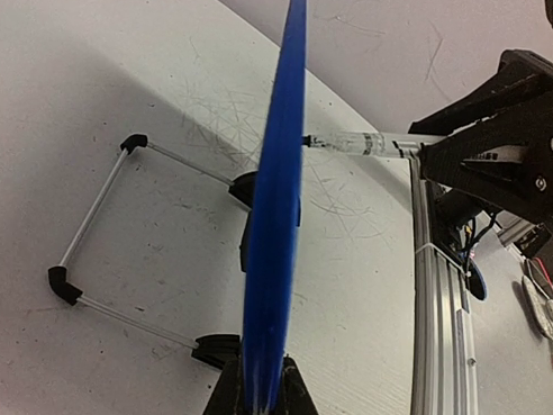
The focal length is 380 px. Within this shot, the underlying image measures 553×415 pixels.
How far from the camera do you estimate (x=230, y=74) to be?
0.492m

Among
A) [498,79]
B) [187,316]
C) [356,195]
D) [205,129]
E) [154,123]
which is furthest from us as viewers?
[356,195]

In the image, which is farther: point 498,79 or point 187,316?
point 187,316

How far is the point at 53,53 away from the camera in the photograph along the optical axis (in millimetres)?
310

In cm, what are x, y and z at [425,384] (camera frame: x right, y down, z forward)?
(15.0, 18.0, 34.0)

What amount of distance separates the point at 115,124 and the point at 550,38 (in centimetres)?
73.5

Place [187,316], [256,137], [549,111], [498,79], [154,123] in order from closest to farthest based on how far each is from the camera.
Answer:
[549,111]
[498,79]
[187,316]
[154,123]
[256,137]

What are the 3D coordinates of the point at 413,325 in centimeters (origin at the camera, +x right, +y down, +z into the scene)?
(15.3, 13.4, 39.9)

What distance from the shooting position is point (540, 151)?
0.145m

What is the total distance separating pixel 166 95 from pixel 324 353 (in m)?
0.296

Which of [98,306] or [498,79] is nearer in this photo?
[498,79]

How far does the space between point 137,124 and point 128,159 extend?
0.048 metres

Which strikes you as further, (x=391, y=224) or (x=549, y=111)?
(x=391, y=224)

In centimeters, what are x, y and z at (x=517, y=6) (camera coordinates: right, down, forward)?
(44.3, -35.2, 53.1)

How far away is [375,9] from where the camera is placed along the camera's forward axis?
0.618 m

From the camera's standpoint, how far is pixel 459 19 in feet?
1.907

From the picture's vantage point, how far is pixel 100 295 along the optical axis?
0.220 meters

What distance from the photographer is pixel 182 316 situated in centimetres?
24.8

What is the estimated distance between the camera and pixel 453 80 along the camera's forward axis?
0.644 meters

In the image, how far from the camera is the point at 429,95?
0.674 metres

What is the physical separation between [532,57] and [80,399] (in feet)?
1.000

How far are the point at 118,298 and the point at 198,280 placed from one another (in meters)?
0.064

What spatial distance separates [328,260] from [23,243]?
27.7 centimetres
